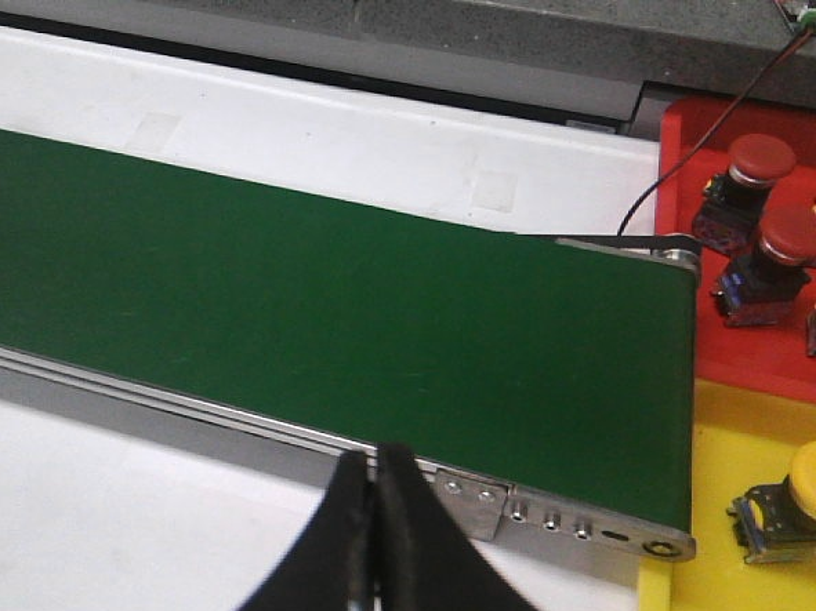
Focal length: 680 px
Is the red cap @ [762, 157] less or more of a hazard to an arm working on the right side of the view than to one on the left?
more
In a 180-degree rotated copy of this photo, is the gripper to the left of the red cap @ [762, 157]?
no
